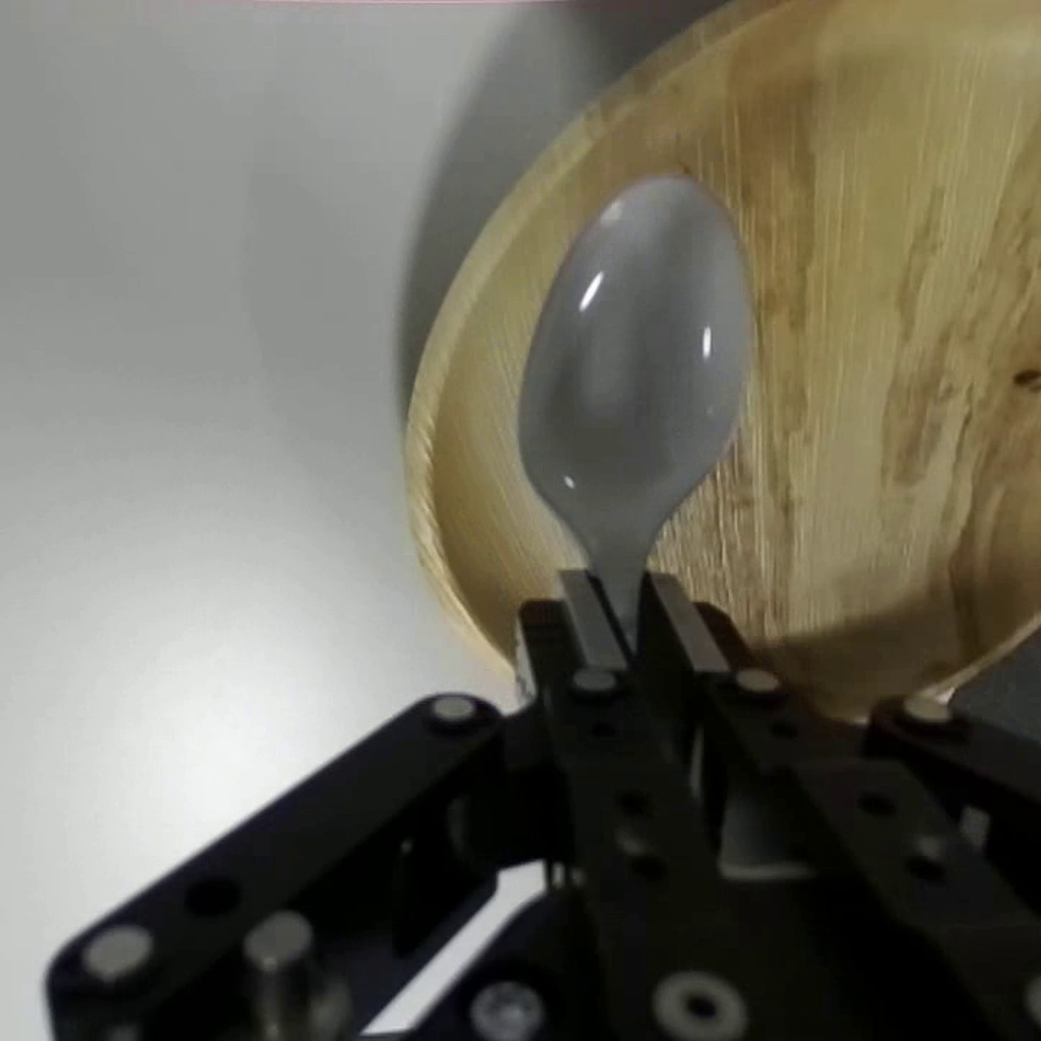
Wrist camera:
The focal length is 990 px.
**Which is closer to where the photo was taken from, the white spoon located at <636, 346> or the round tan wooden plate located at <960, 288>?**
The white spoon is closer to the camera.

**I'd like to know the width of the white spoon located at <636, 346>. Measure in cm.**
I'd put it at 3.8 cm.

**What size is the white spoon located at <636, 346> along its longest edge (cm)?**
About 5.9 cm.

